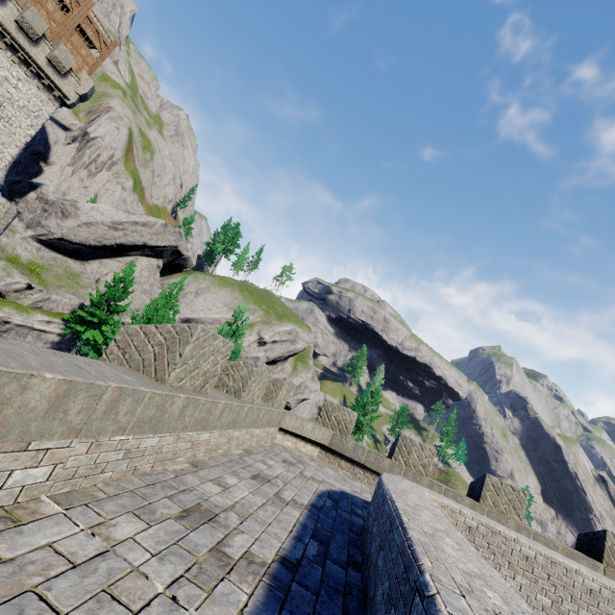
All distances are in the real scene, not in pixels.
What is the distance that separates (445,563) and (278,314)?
162ft

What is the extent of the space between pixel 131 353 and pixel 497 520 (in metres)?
11.7

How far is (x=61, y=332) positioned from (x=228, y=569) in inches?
1477

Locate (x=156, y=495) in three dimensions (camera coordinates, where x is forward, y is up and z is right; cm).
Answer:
(356, -218, -175)

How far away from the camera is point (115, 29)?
68.9 meters

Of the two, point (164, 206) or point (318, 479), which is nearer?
point (318, 479)

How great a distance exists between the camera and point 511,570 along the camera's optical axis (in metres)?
6.23

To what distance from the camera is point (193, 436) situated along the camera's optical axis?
4918 mm

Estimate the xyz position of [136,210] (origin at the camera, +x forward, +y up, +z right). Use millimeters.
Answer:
(56594, 17774, -31392)

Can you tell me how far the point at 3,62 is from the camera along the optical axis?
2348 cm

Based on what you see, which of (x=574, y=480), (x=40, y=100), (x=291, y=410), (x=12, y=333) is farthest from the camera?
(x=574, y=480)

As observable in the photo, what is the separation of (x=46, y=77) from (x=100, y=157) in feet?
99.7

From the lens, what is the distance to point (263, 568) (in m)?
3.21

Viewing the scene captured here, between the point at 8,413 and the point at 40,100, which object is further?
the point at 40,100

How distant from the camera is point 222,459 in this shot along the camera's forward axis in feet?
19.6

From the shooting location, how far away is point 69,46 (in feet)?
88.3

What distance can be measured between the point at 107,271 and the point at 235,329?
34258 millimetres

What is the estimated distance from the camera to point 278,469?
23.4 ft

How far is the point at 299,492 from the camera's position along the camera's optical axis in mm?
6219

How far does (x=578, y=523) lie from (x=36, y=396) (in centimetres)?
10983

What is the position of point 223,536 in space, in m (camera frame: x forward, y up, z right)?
(3.44, -2.56, -0.94)

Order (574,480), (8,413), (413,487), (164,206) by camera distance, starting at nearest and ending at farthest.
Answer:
(8,413) < (413,487) < (164,206) < (574,480)

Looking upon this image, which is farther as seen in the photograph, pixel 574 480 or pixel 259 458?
pixel 574 480
